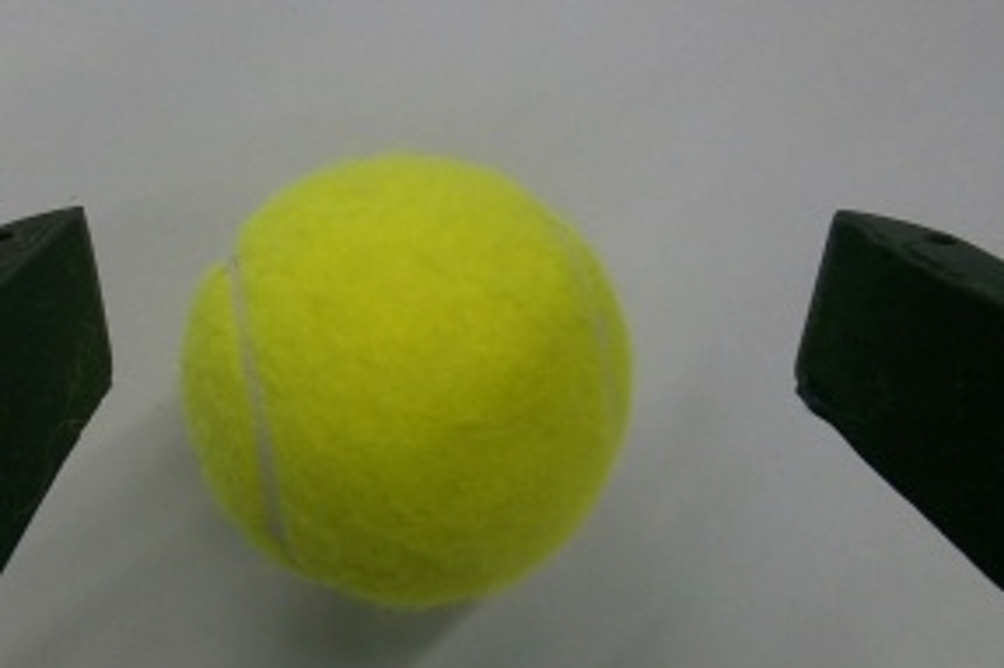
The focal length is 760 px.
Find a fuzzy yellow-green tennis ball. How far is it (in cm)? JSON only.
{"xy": [407, 368], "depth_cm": 8.6}
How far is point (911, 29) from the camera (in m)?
0.190
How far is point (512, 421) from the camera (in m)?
0.088
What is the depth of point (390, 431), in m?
0.086
